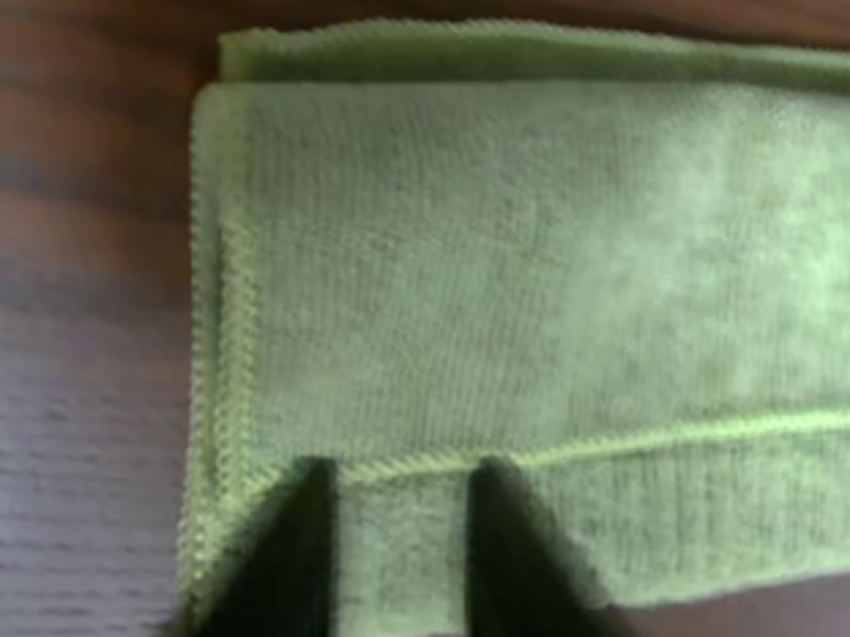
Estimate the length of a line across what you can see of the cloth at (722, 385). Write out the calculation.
True span ≈ 12.5 cm
Edge pixels: (722, 45), (722, 591)
Span in the image = 591 - 45 = 546 px
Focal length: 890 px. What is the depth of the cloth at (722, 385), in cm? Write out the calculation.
Distance from the camera = focal length · true span / span in the image = 890 · 12.5 / 546 = 20.4 cm
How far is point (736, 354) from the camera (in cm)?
19.6
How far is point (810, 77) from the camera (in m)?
0.200
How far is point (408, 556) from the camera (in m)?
0.174
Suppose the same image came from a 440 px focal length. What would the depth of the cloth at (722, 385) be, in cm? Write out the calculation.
Distance from the camera = focal length · true span / span in the image = 440 · 12.5 / 546 = 10.1 cm
